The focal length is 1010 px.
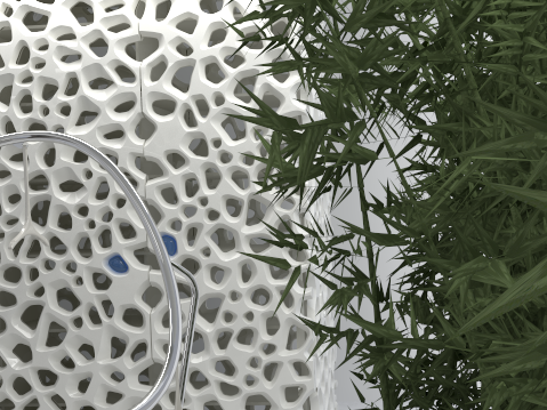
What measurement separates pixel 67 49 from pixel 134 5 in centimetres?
49

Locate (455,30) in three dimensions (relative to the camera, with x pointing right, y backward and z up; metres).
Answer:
(0.37, -2.08, 0.36)

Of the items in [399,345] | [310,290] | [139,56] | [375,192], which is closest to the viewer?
[399,345]

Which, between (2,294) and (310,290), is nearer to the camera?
(310,290)

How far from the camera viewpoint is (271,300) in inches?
240

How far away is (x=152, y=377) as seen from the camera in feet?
21.3

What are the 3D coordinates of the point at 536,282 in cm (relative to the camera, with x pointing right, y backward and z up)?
(16, -60, -5)

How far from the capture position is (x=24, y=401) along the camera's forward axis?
636 cm

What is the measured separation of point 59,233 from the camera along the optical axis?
632cm

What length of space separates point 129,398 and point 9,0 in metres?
2.54

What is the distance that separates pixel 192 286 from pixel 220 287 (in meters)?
1.15

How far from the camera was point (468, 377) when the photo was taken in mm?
3443

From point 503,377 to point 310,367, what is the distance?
489 centimetres

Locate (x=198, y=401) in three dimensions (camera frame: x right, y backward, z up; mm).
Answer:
(-463, -6186, -1207)

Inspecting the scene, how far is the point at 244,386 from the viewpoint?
6.13 meters

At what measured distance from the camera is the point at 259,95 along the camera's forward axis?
241 inches

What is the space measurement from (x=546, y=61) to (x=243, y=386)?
14.0 feet

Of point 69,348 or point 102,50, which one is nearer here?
point 69,348

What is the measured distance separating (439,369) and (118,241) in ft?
11.2

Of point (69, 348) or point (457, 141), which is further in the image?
point (69, 348)

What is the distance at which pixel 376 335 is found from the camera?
1.42m

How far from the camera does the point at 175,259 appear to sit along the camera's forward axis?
6.19m

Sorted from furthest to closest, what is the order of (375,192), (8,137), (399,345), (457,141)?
1. (375,192)
2. (8,137)
3. (457,141)
4. (399,345)
